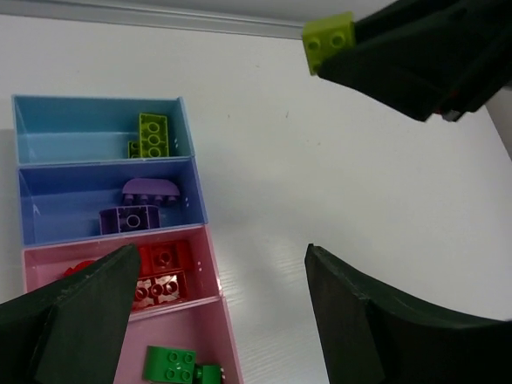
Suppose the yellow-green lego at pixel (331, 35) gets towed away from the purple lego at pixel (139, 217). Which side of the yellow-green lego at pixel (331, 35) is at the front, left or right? right
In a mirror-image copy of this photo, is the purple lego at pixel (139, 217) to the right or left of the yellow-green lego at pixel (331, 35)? right
